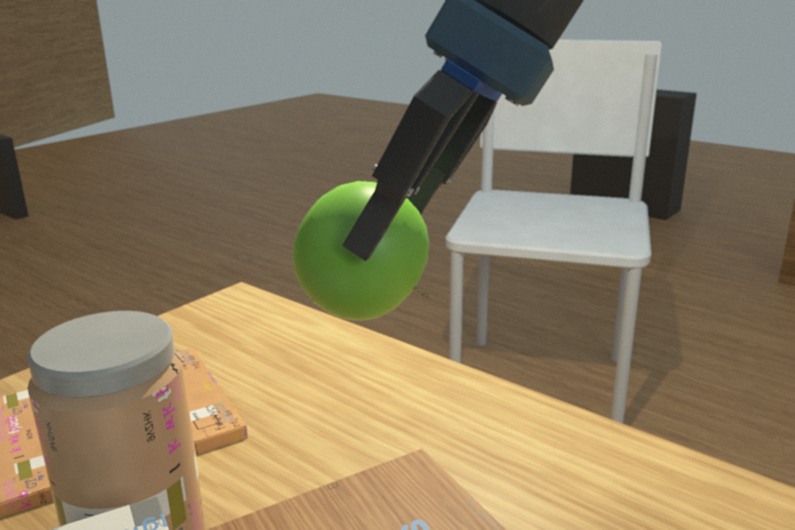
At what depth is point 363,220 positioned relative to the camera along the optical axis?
1.232 ft

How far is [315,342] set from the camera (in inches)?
27.32

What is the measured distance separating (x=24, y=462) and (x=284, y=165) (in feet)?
12.047

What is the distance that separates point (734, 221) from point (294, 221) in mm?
1878

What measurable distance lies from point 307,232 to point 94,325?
131mm

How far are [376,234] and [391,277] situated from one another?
32mm

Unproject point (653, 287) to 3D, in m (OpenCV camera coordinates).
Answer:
(0.869, 0.077, 2.485)

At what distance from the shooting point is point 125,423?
0.374 metres

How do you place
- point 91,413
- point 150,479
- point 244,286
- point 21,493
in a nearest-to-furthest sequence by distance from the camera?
point 91,413 < point 150,479 < point 21,493 < point 244,286

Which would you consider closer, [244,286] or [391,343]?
[391,343]

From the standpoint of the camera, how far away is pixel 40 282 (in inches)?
102.06

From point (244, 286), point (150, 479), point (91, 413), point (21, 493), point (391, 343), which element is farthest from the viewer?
point (244, 286)

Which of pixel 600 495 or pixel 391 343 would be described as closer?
pixel 600 495

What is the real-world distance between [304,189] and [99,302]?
4.650 ft

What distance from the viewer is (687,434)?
5.609 ft

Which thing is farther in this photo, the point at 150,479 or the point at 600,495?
the point at 600,495

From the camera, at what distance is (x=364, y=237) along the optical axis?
37.7 centimetres

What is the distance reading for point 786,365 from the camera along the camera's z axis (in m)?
1.995

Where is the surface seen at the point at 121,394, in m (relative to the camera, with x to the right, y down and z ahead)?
(-0.140, 0.066, 0.373)

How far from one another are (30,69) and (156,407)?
498.3 cm

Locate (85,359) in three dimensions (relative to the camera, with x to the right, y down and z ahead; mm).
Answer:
(-159, 48, 374)

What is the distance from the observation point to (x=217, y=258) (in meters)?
2.786

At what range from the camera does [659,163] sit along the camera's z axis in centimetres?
307.3
